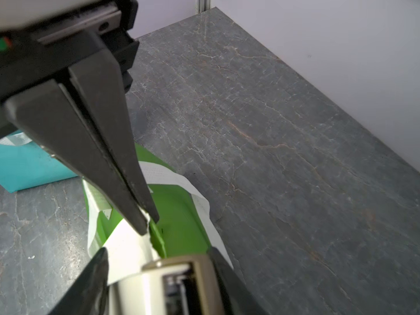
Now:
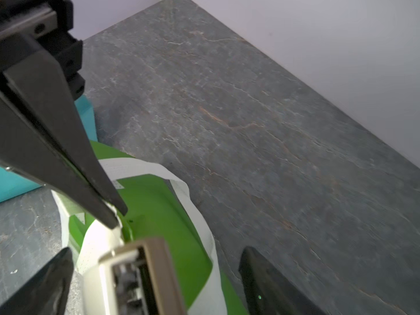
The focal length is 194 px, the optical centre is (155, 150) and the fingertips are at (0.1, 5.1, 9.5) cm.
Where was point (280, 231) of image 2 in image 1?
[306, 261]
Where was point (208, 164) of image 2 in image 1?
[233, 179]
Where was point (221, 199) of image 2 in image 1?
[244, 218]
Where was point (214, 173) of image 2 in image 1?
[239, 190]
